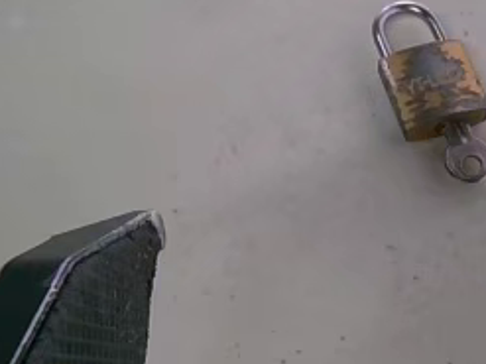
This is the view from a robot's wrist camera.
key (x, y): x=465, y=158
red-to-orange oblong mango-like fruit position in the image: no red-to-orange oblong mango-like fruit visible
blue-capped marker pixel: not in this picture
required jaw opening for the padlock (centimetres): 2.6
